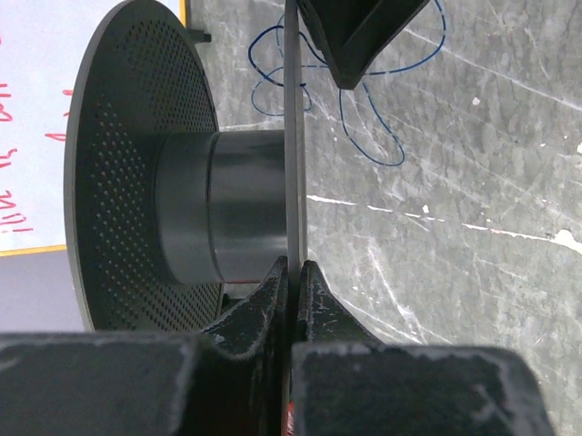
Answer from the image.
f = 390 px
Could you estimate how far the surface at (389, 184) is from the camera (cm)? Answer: 40.7
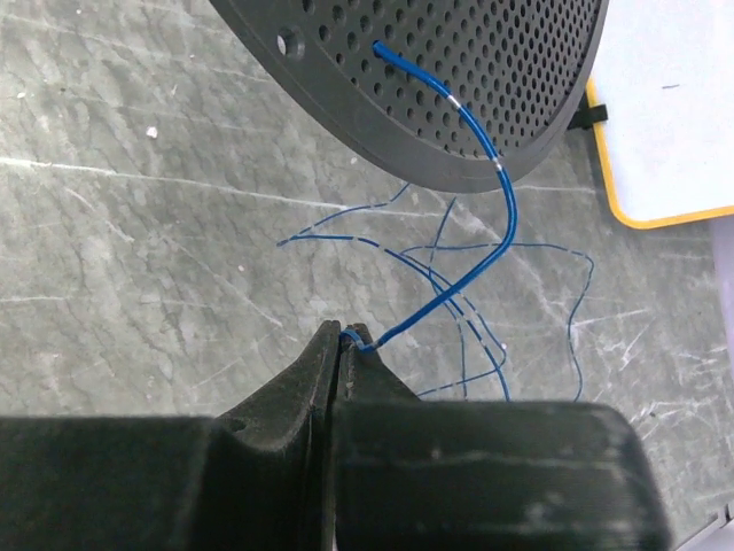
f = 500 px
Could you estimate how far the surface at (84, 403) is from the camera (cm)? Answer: 29.0
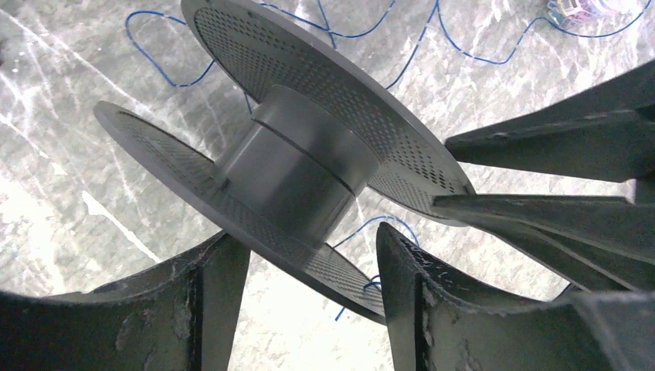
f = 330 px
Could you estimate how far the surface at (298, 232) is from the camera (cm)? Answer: 14.1
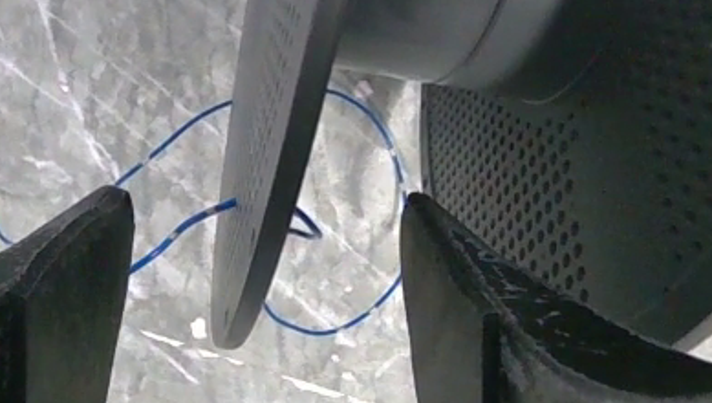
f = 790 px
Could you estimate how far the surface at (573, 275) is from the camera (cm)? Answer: 15.4
